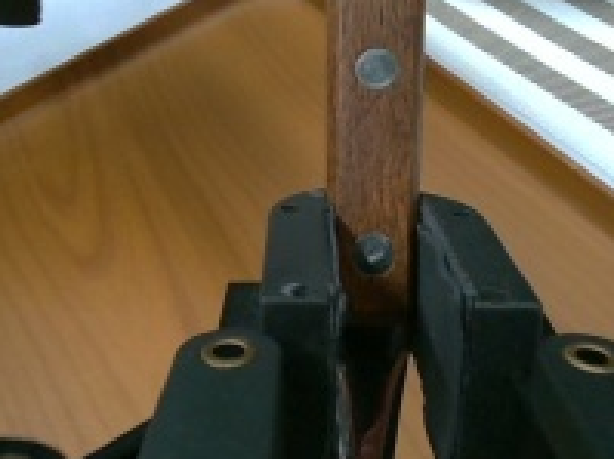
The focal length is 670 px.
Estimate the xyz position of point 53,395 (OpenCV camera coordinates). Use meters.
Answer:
(-0.078, 0.052, 0.210)

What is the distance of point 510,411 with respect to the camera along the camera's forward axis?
0.241 ft

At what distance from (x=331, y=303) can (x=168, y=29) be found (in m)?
0.27

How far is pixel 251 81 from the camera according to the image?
0.930 feet

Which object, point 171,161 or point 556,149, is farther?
point 171,161

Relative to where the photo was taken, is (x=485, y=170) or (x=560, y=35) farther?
(x=560, y=35)

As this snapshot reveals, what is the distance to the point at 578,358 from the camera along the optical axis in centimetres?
6.9

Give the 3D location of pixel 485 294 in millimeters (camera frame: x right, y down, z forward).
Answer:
(19, 7, 72)

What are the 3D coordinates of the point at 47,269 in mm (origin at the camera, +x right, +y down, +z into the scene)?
(-93, 14, 242)

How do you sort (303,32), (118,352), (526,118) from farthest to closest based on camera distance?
(303,32), (526,118), (118,352)

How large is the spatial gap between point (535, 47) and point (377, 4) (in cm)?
20.6

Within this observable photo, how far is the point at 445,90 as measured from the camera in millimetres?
248

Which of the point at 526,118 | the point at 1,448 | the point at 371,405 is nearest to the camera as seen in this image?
the point at 1,448

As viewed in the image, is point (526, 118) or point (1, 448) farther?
point (526, 118)

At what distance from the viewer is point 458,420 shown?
2.94 inches

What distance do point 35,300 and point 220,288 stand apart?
6.8 cm

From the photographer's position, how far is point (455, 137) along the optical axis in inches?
9.48

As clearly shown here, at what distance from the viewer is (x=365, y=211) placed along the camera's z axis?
87 millimetres

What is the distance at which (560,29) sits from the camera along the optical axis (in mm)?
270

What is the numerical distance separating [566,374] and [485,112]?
18.2 centimetres

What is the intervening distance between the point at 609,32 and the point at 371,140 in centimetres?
22.1

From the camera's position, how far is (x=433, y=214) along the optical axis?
0.291 feet
